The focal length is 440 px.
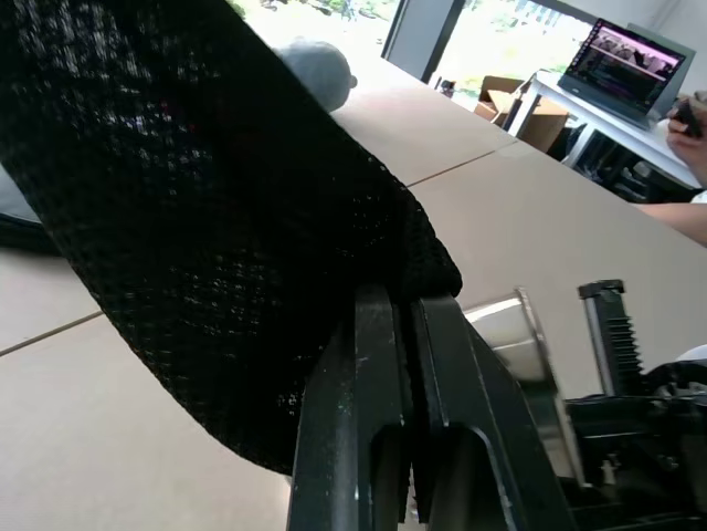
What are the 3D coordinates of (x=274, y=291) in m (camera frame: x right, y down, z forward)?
(-0.016, 0.005, 0.087)

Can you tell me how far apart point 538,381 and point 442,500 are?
0.05 meters

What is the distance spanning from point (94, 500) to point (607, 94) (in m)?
1.22

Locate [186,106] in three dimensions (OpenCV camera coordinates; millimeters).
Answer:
(-31, -30, 80)

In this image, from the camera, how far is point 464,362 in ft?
0.21

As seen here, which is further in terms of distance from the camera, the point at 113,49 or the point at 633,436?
the point at 633,436

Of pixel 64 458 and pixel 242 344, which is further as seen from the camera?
pixel 64 458

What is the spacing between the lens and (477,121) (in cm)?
58.2

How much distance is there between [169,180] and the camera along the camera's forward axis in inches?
3.19

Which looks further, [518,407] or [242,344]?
[242,344]

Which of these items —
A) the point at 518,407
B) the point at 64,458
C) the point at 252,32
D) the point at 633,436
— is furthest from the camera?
the point at 64,458

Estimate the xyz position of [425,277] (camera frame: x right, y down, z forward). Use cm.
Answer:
(1.5, 0.2, 8.8)

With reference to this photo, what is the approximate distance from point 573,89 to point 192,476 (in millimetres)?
1142

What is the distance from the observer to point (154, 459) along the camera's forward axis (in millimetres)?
153

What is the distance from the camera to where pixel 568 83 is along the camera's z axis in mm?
1022

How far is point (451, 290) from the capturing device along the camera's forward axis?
0.304ft

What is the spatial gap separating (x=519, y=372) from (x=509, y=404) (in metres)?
0.04

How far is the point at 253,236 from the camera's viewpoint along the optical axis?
8.5 centimetres

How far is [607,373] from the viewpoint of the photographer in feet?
0.45

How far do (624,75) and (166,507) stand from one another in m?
1.21

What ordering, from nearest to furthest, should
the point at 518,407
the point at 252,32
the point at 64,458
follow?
the point at 518,407, the point at 252,32, the point at 64,458

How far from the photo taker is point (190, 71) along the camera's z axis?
78mm

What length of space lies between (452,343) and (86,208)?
0.07 m
